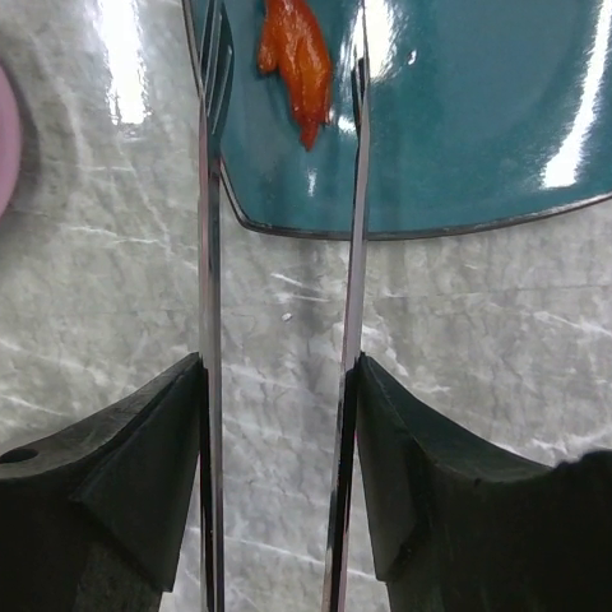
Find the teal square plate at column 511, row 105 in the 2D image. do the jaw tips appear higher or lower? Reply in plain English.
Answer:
The jaw tips are lower in the 2D image.
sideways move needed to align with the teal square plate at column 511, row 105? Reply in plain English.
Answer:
I need to move sideways to line up with the teal square plate, and the move is 93 mm right.
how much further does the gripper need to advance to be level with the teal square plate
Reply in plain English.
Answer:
The gripper's remaining advance to be level with the teal square plate is 113 mm.
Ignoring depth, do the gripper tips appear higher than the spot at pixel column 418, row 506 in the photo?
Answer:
Yes.
